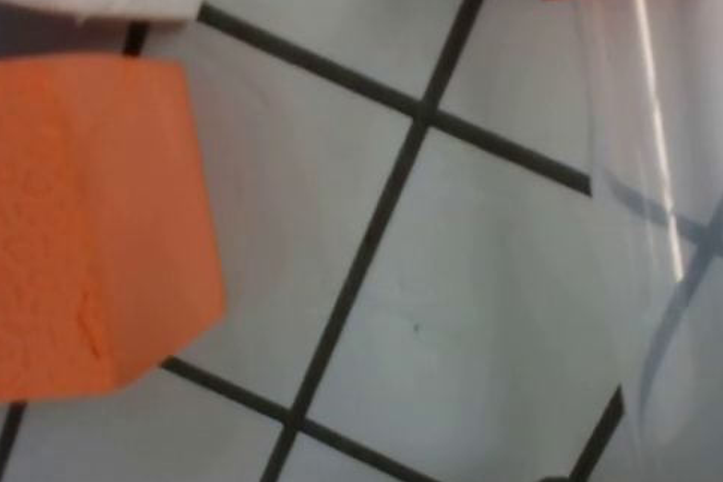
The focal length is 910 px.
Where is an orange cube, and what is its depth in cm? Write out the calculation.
Location: (45, 232)
Opposite edges: (43, 55), (71, 395)
Size in pixels = sqrt((71 - 43)^2 + (395 - 55)^2) = 341 px
Actual size: about 3.7 cm
Distance from the camera = focal length * actual size / size in pixels = 910 * 3.7 / 341 = 9.9 cm
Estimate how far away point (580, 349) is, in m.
0.136
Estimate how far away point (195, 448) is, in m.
0.152
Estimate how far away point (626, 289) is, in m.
0.127
